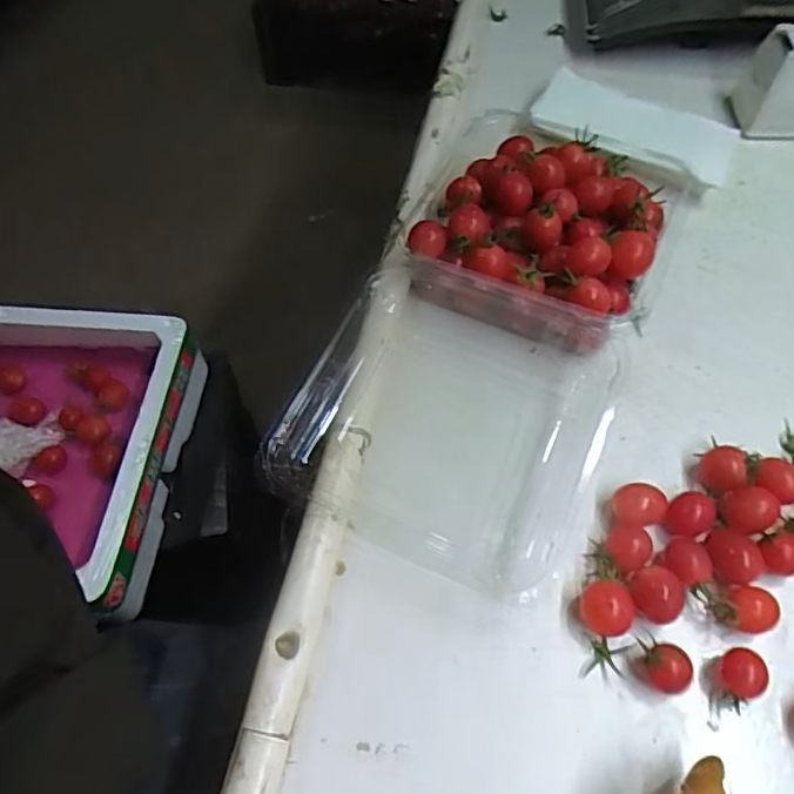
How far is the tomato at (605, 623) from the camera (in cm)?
35.7
